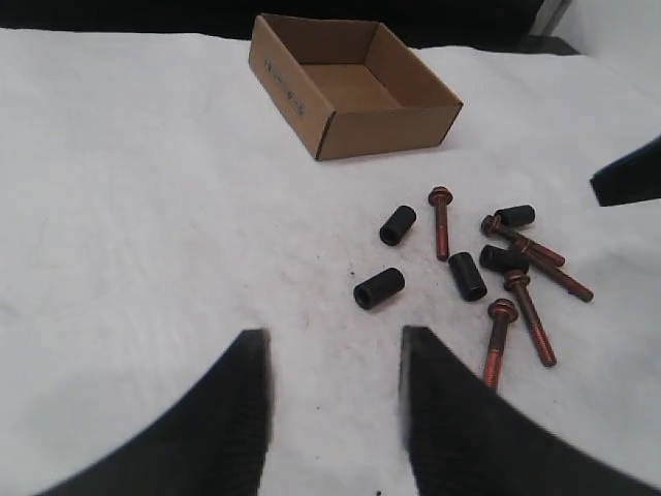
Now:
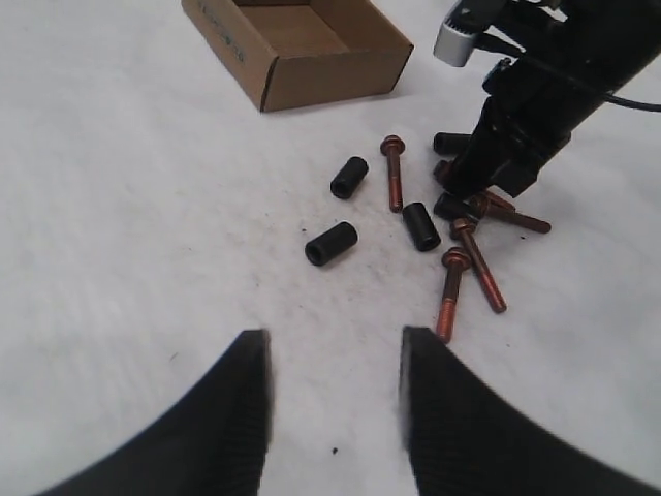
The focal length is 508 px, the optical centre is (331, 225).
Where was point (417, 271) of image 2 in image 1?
[463, 320]
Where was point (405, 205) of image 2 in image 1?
[451, 254]
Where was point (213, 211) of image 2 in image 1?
[268, 251]
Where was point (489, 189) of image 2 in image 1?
[539, 243]
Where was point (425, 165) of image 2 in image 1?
[471, 217]
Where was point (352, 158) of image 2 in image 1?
[401, 207]
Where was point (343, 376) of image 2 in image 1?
[387, 420]
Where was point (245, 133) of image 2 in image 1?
[300, 180]
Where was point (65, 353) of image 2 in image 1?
[129, 377]
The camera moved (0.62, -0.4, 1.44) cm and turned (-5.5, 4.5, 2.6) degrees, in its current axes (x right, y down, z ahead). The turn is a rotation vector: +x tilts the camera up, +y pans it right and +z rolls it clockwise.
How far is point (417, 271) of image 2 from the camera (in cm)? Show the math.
Same point in image 1: (463, 320)
Lens distortion: small
With the camera's turn undone = (463, 320) rotated by (5.5, -4.5, -2.6) degrees = (423, 264)
Parallax in y = 264 − 271 = -7 px, too small to triangulate
Estimated depth ≈ 35.3 cm
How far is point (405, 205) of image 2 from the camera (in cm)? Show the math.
Same point in image 1: (451, 254)
Lens distortion: small
With the camera's turn undone = (451, 254) rotated by (5.5, -4.5, -2.6) degrees = (410, 201)
Parallax in x = 410 − 405 = 5 px, too small to triangulate
Estimated depth ≈ 39.4 cm
